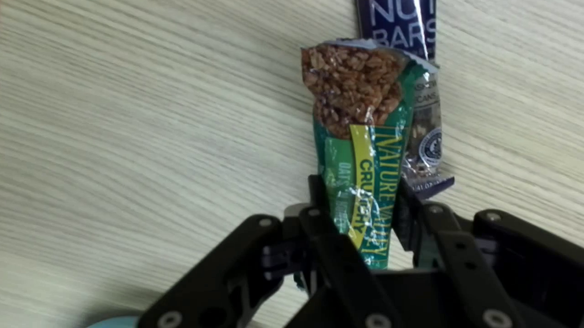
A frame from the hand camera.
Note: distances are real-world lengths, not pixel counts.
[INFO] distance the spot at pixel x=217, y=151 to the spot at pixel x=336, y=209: 90 mm
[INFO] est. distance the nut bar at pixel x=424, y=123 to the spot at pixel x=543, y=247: 81 mm
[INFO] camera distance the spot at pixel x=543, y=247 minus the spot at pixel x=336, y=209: -41 mm
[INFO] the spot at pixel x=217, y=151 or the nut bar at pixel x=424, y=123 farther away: The spot at pixel x=217, y=151
